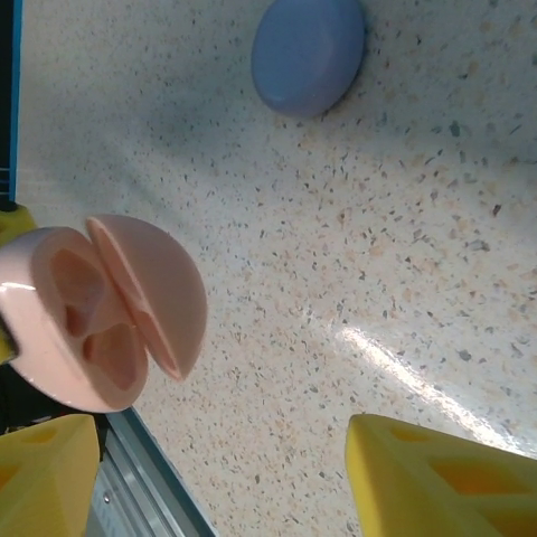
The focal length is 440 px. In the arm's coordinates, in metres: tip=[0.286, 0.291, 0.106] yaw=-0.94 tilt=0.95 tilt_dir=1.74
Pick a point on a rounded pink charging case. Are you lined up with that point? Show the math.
Rounded pink charging case: pixel (84, 304)
Where the gripper would land if lowered straight down: (437, 354)
Offset right in the image ≈ -0.025 m
Offset up in the image ≈ 0.027 m
Image right, in the arm's axes = (cos(yaw), sin(yaw)) = (cos(-0.94), sin(-0.94)) = (0.590, -0.808)
Image up, in the arm's axes = (-sin(yaw), cos(yaw)) = (0.808, 0.590)
Move = offset right × image right + offset up × image up = -0.025 × (0.590, -0.808) + 0.027 × (0.808, 0.590) = (0.007, 0.036) m
Target = tip + move = (0.286, 0.291) + (0.007, 0.036) = (0.293, 0.327) m
Length of the move = √(0.007² + 0.036²) = 0.037 m
Lined up (within 0.02 m)? 0.037 ≥ 0.02, so no
